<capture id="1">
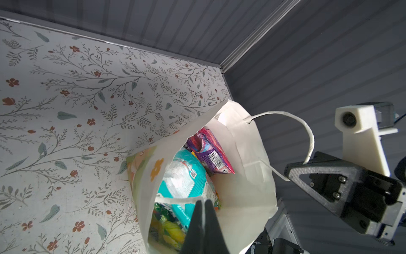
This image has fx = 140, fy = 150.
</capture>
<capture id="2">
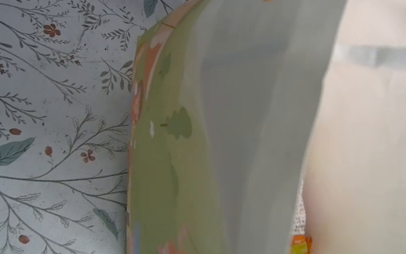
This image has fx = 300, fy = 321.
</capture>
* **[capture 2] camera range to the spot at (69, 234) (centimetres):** 28.8
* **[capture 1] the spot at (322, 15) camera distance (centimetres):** 52.3
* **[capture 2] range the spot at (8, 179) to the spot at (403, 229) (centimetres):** 33.5
